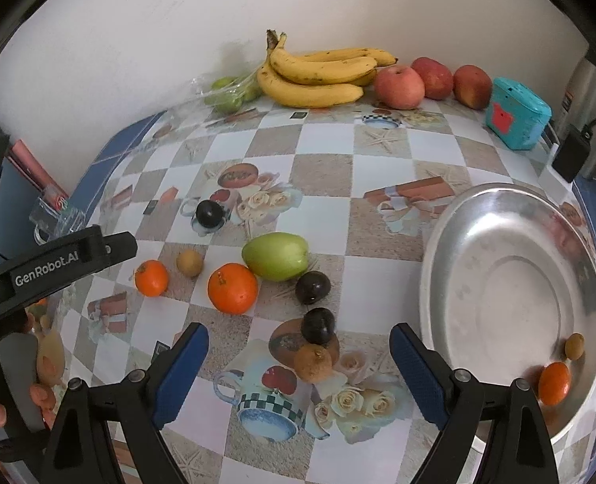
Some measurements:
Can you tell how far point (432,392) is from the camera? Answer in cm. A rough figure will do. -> Estimated at 6 cm.
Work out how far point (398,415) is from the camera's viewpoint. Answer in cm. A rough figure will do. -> I'd say 13 cm.
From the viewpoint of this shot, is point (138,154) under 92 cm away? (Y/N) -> Y
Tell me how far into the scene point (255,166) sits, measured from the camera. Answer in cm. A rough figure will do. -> 27 cm, roughly.
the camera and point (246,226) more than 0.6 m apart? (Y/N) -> N
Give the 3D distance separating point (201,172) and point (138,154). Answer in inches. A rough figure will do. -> It's about 8 in.
